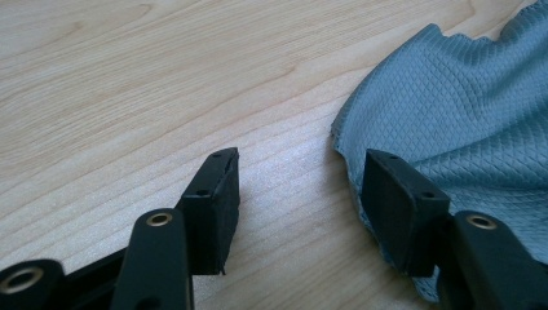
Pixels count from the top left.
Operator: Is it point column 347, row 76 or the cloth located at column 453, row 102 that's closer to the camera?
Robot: The cloth located at column 453, row 102 is the nearer one.
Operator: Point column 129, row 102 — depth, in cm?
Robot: Maybe 13.4cm.
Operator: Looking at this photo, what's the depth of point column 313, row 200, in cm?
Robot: Roughly 11.0cm from the viewpoint.
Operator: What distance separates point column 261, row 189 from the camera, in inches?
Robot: Roughly 4.4in from the viewpoint.
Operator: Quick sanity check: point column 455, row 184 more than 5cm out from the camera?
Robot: Yes
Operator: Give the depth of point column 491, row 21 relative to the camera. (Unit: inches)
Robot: It's 6.7in away.
